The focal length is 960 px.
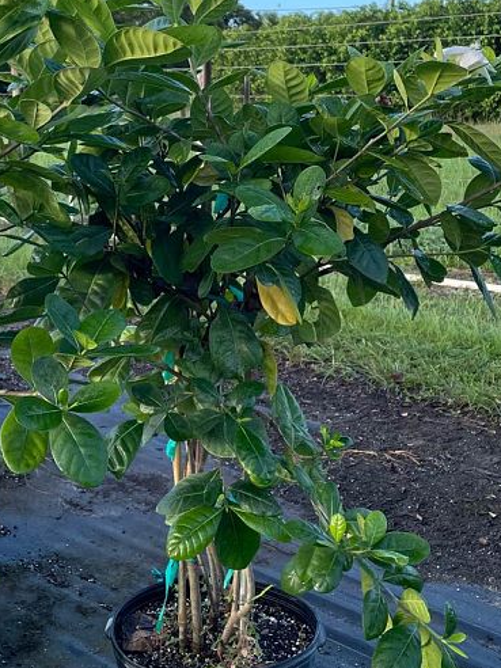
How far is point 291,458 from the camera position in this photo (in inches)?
51.8

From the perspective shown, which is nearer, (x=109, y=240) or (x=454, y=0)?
(x=109, y=240)

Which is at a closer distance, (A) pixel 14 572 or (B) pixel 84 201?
(B) pixel 84 201

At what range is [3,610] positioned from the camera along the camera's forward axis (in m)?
2.50

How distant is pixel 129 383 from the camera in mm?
1266

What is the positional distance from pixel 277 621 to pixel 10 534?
129 centimetres

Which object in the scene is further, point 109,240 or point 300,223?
point 109,240

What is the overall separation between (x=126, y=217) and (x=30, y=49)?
36 centimetres

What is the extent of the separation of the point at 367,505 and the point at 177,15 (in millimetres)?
2221

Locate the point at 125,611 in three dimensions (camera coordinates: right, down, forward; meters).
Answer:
(-0.24, 0.52, 1.87)

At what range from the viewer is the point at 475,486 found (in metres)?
3.26

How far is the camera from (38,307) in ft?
3.94

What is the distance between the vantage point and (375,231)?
1.31m

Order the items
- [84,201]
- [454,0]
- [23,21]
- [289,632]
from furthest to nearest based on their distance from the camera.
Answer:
[454,0] → [289,632] → [84,201] → [23,21]

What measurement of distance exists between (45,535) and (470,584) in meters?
1.21

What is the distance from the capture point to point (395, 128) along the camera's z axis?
1.18 meters

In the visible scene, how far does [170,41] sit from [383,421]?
3.04 metres

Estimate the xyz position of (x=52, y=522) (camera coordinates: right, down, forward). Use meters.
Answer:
(-0.61, 0.57, 3.00)

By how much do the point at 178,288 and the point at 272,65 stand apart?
0.33 meters

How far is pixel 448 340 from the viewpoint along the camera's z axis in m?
4.41

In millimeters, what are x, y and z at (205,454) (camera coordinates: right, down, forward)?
(-79, 203, 1687)

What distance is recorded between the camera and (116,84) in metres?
1.02

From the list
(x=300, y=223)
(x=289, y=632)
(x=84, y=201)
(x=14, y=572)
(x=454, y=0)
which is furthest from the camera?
(x=454, y=0)
